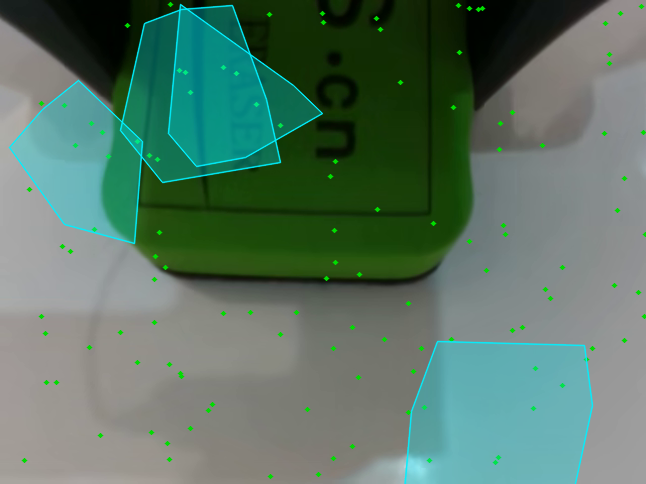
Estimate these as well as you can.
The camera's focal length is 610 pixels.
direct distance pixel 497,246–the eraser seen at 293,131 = 4.1 cm.
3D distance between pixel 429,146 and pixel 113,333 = 6.2 cm.
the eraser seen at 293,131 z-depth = 9.1 cm.
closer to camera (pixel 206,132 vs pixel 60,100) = Pixel 206,132.
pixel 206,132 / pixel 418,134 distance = 3.1 cm.
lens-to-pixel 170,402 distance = 10.1 cm.
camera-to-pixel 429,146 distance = 9.0 cm.
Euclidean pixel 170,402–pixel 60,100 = 6.7 cm.
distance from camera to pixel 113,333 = 10.7 cm.
